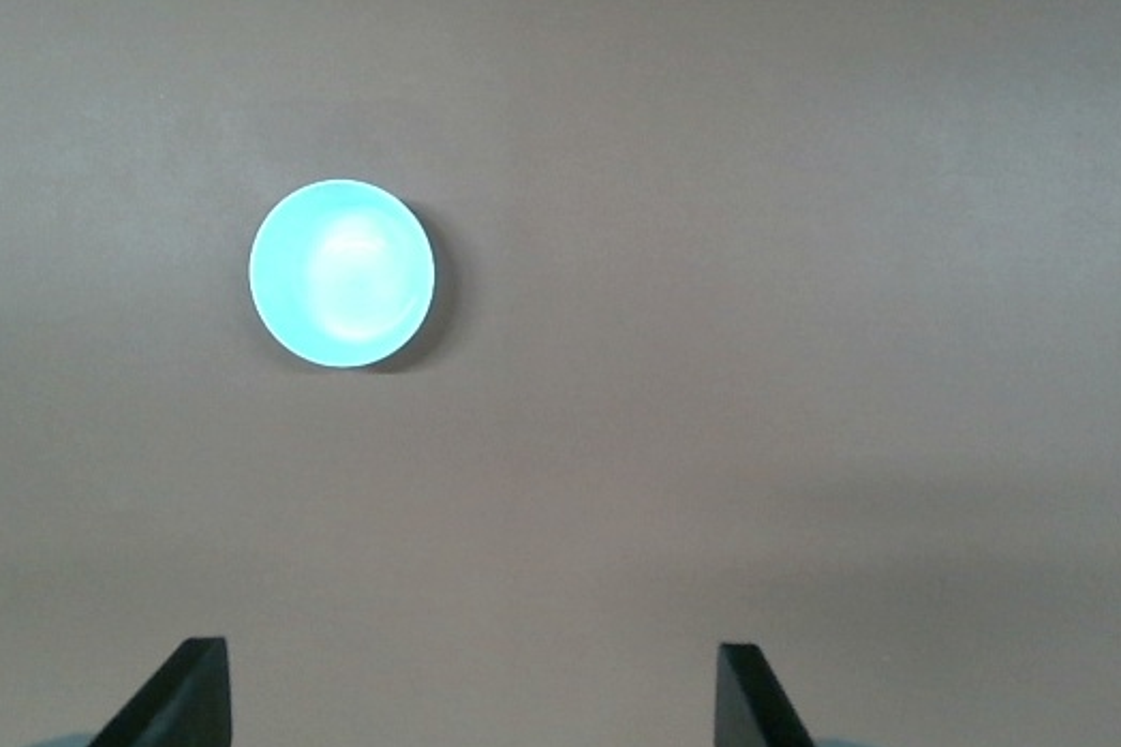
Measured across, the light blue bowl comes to 12 cm.
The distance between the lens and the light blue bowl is 56 cm.
